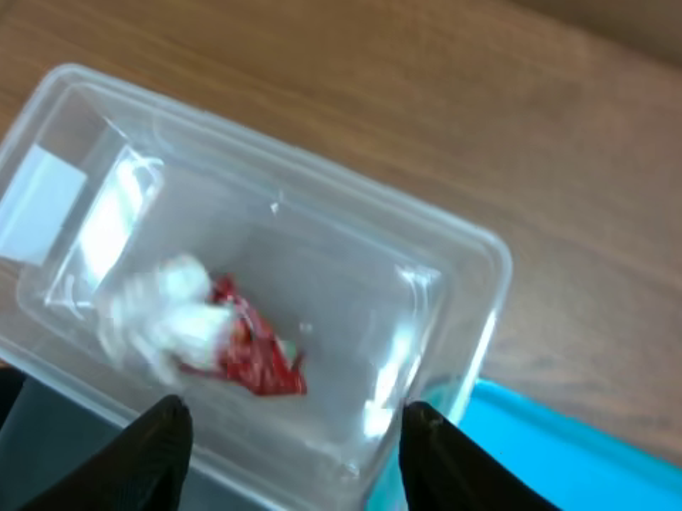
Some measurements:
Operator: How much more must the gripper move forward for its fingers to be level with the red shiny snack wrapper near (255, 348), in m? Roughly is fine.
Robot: ~0.20 metres.
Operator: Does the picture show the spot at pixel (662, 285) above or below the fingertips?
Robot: Above.
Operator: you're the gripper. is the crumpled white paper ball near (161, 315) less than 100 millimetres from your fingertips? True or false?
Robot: False.
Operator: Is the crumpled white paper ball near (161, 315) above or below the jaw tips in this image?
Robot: Above.
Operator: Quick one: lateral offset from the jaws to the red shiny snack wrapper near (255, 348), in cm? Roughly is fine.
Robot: Left: 3 centimetres.
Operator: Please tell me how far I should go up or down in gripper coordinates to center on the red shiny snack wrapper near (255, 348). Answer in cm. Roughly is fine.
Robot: Down: 13 centimetres.
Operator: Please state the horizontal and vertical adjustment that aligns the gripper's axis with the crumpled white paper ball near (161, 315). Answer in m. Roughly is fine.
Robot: Left: 0.09 metres, then down: 0.10 metres.
